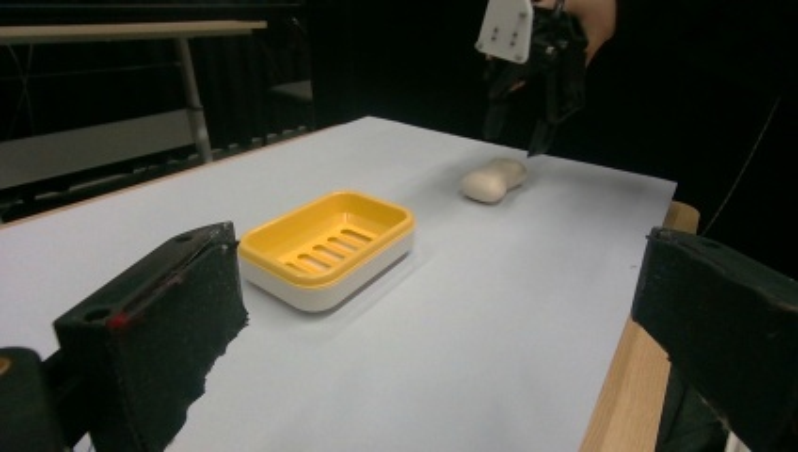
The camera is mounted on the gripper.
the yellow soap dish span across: 14 centimetres.
